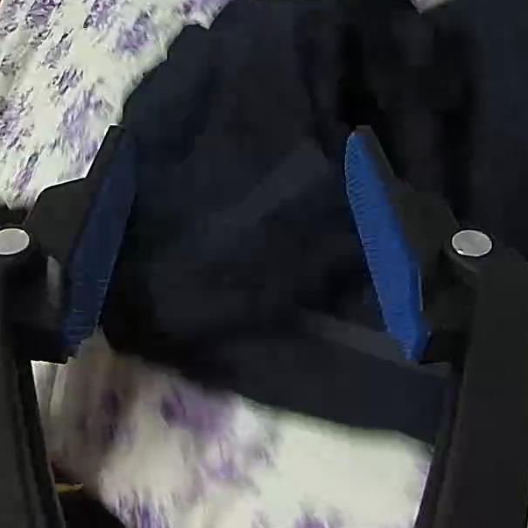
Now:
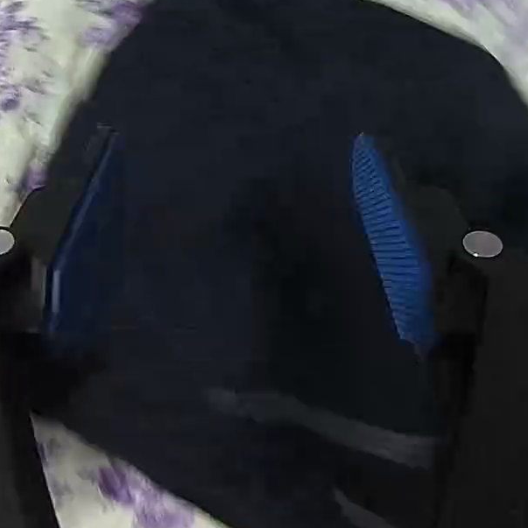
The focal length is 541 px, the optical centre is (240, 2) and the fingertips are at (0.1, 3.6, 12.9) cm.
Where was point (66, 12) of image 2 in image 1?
[125, 87]
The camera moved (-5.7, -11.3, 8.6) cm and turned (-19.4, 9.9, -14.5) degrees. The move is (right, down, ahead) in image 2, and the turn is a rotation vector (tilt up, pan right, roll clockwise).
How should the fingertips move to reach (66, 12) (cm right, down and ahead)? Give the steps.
Same point in image 1: (125, 87)
Lens distortion: small
Corrected for the turn = (125, 87) rotated by (19.4, -9.9, 14.5) degrees = (25, -144)
Parallax in y = -144 - 12 = -156 px
Pixels from centre = -144 - 2 = -146 px
Depth = (focal length · move down - pixels from centre · move ahead) / parallax = (541 · (-11.3) - (-146) · 8.6) / (-156) = (-6113.3 - (-1255.6)) / (-156) = -4857.7 / (-156) = 31.1 cm
Right of the camera ≈ -10.3 cm
Down from the camera ≈ 0.6 cm
Offset = (right, down, depth) - fingertips = (-10.3, 0.6, 31.1) - (0.1, 3.6, 12.9) = (-10.4, -3.0, 18.2) cm
Between the fingers? no
